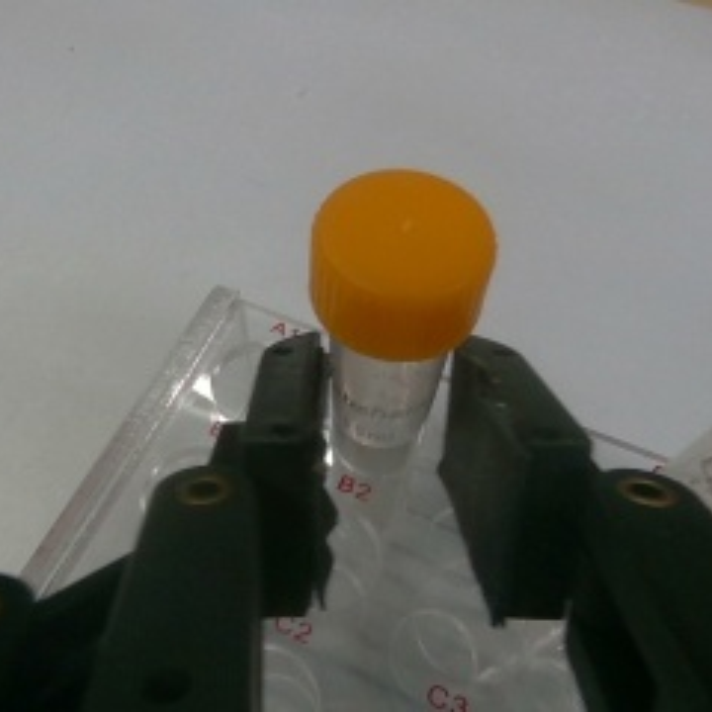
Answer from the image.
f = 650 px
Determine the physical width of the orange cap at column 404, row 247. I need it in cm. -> 1.6 cm
